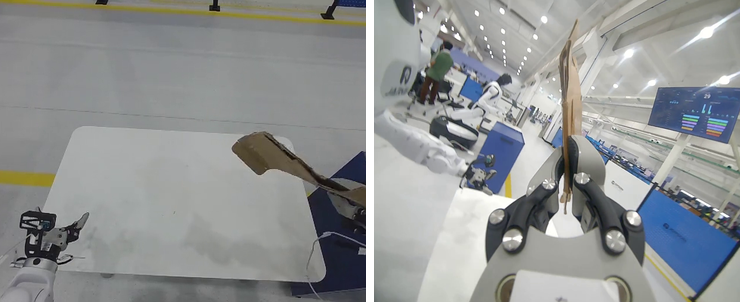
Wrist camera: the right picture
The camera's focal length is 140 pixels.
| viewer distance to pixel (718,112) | 2.30 m |
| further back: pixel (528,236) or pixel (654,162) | pixel (654,162) |
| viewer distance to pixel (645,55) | 3.71 m |
